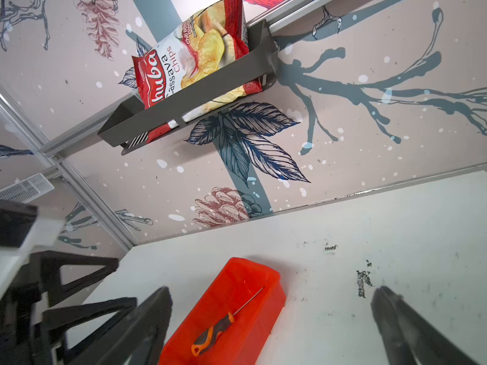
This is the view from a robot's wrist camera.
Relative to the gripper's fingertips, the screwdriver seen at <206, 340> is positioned eleven centimetres left, thirty centimetres down and fourteen centimetres forward.
